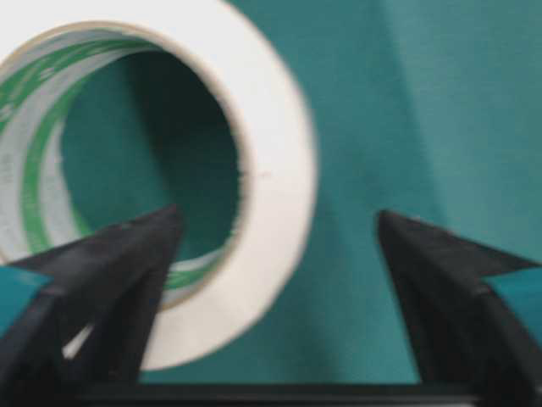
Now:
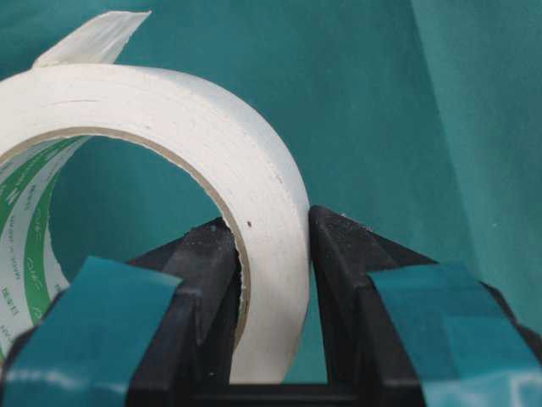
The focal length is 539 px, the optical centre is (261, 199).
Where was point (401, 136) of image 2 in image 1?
[358, 154]
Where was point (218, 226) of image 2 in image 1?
on the gripper
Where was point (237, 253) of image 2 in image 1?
moved
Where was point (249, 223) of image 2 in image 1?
moved
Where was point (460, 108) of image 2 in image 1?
[459, 107]
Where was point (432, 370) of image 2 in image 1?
out of view
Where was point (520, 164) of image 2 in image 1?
out of view
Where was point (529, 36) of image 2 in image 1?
out of view
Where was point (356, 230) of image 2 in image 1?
on the gripper
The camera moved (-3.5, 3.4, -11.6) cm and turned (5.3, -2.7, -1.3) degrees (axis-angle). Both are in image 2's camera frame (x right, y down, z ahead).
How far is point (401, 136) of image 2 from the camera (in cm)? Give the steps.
In image 1: (358, 154)
Lens distortion: small
Corrected for the turn = (358, 154) rotated by (-5.3, 2.7, 1.3) degrees = (385, 206)
Disparity in y = 206 − 136 = 70 px
Pixels from centre = 206 − 199 = 7 px
Depth = (focal length × move down − pixels from centre × move ahead) ÷ disparity = (539 × 3.4 − 7 × (-11.6)) ÷ 70 = (1832.6 − (-81.2)) ÷ 70 = 1913.8 ÷ 70 = 27.3 cm
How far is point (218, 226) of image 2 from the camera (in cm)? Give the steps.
In image 1: it moves with the camera, so can't triangulate
Estimated depth ≈ 12.7 cm
